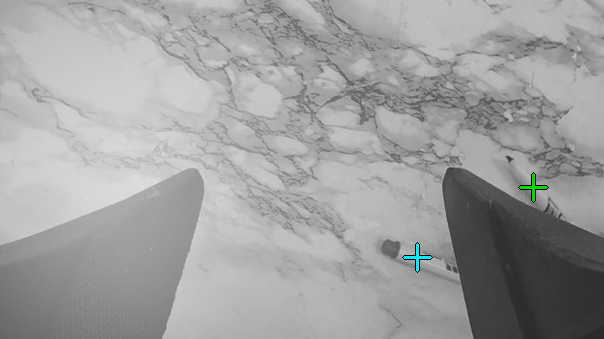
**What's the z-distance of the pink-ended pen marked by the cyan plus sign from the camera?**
about 24.3cm

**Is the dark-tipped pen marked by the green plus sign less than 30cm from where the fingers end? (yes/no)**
yes

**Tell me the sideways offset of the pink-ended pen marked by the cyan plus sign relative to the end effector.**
5.1cm right

